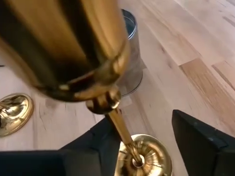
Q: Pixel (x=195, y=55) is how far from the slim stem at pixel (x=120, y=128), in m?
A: 0.218 m
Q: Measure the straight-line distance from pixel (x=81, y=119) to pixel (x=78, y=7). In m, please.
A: 0.198 m
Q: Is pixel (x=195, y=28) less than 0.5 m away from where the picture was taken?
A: yes
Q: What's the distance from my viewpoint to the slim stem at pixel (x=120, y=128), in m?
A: 0.079 m
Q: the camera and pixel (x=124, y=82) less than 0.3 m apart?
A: yes
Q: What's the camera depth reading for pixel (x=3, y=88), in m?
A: 0.285 m
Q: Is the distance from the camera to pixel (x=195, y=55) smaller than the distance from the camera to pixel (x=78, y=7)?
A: no
